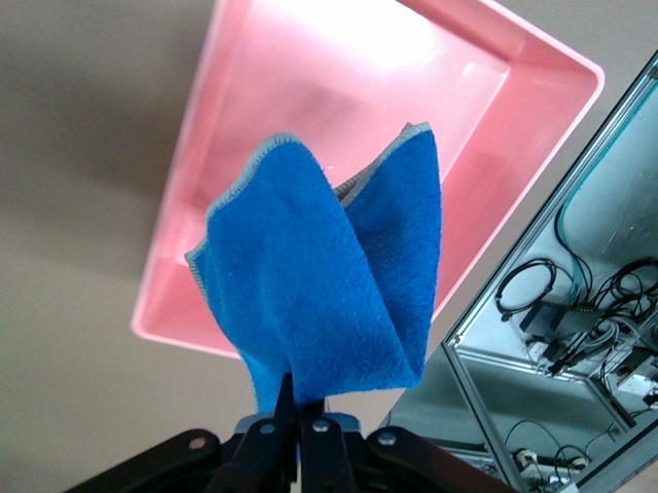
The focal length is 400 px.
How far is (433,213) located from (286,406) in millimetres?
89

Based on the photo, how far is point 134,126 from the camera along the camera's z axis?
1.098ft

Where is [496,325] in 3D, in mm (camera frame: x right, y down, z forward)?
(616, 288, 1482)

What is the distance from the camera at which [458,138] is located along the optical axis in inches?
14.62

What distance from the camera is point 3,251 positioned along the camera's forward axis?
1.255 ft

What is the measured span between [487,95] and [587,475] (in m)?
1.037

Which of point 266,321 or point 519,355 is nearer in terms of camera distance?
point 266,321

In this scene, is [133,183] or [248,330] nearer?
[248,330]

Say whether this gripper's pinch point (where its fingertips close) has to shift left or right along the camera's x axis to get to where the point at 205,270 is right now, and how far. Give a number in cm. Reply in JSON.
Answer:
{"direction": "left", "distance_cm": 4.5}

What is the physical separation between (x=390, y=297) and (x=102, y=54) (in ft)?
0.996

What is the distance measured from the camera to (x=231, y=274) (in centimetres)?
15.6

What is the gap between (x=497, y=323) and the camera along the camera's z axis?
58.23 inches

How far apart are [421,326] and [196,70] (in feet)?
0.916

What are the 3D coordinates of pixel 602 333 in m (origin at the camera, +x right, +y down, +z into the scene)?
(1.078, 0.339, 1.564)

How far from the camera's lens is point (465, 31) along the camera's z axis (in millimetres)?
312

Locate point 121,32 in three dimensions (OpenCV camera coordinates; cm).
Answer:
(-15.8, -16.3, 29.8)

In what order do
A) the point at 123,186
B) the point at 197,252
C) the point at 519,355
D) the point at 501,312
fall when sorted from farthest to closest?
1. the point at 519,355
2. the point at 501,312
3. the point at 123,186
4. the point at 197,252

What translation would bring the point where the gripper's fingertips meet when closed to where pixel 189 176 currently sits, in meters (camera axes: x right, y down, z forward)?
(-0.111, -0.122, 0.179)

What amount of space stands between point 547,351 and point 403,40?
1.585m

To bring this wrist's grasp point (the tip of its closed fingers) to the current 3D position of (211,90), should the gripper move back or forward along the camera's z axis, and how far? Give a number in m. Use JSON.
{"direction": "forward", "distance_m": 0.136}

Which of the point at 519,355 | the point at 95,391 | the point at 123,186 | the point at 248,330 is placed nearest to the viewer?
the point at 248,330

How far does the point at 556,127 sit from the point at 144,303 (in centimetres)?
34.0

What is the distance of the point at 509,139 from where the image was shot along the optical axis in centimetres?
33.0

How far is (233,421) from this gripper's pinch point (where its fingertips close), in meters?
0.457

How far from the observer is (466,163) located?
37.2cm

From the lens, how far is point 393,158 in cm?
16.0

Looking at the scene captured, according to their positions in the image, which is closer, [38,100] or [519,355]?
[38,100]
